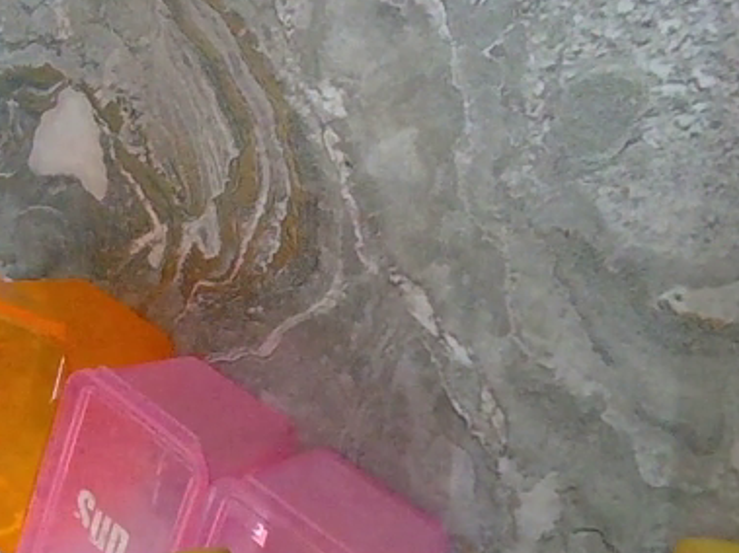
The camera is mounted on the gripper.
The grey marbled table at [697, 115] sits 8.7 cm from the camera.
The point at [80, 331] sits 11.9 cm from the camera.
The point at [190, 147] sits 13.0 cm from the camera.
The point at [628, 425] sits 9.3 cm from the camera.
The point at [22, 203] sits 15.3 cm from the camera.
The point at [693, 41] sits 8.7 cm from the camera.
